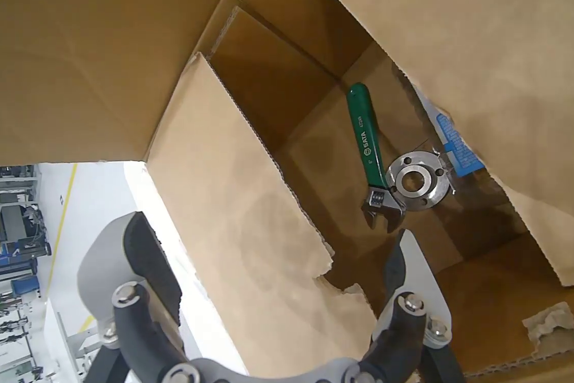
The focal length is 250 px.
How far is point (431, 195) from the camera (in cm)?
22.4
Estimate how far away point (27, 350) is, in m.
3.518
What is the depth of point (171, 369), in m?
0.061
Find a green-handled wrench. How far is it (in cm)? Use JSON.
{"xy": [379, 200], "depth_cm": 25.1}
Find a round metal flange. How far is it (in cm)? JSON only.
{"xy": [424, 163], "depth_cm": 22.2}
